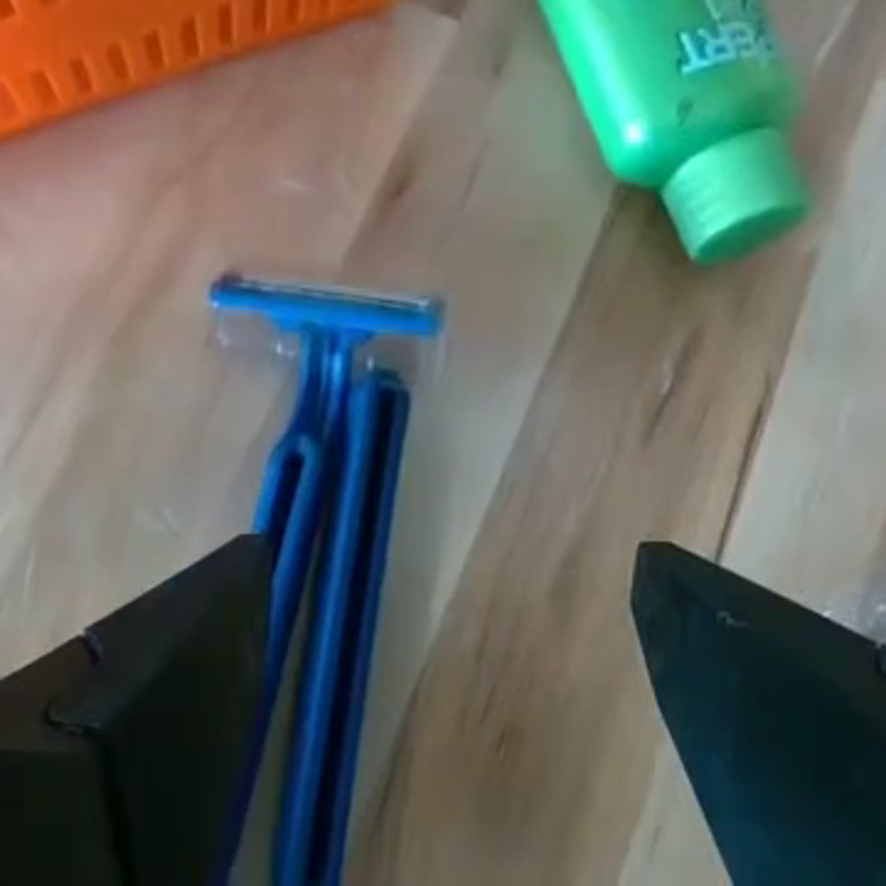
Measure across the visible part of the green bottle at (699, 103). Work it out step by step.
Physical span ≈ 3.5 cm
Edge pixels: (597, 143), (785, 71)
Span in the image = sqrt((785 - 597)^2 + (143 - 71)^2) = 201 px
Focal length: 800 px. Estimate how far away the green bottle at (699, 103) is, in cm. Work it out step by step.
Distance = focal length * physical span / span in the image = 800 * 3.5 / 201 = 13.9 cm
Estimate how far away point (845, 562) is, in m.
0.146
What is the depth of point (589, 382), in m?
0.151
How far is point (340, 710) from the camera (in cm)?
12.9
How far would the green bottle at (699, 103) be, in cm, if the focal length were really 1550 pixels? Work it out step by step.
Distance = focal length * physical span / span in the image = 1550 * 3.5 / 201 = 27.0 cm
